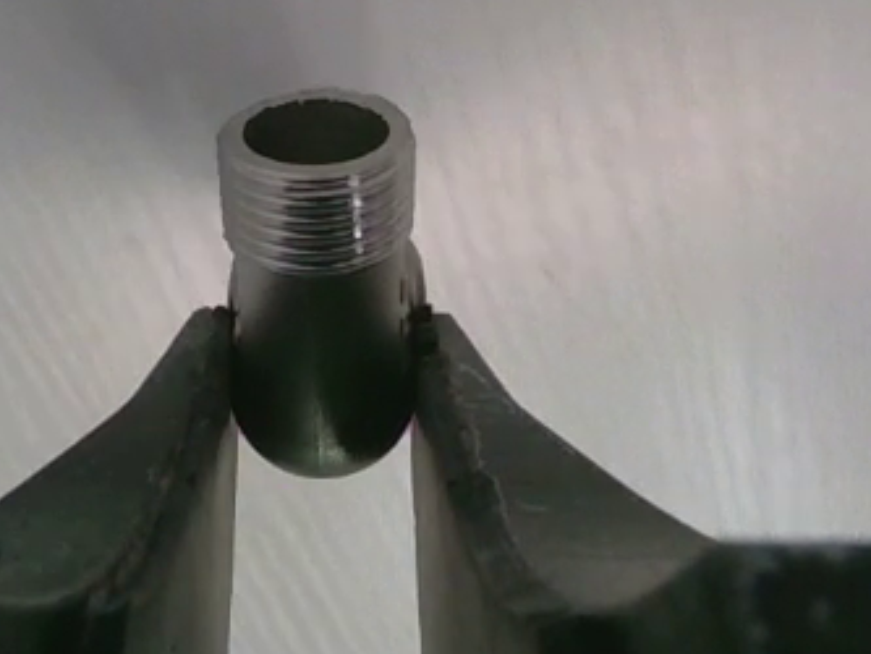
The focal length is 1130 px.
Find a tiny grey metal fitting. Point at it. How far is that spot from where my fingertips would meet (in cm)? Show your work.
Where the fingertips would meet: at (328, 335), depth ≈ 14.9 cm
Tiny grey metal fitting: at (315, 150), depth ≈ 11.8 cm
Ahead = object depth − fingertip depth = 11.8 − 14.9 = -3.1 cm
Right of the fingertips ≈ -0.1 cm
Down from the fingertips ≈ -2.3 cm
Total distance = √(ahead² + right² + down²) = √((-3.1)² + (-0.1)² + (-2.3)²) = 3.9 cm
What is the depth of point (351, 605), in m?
0.213
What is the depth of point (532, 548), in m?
0.073
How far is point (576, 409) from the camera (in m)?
0.193
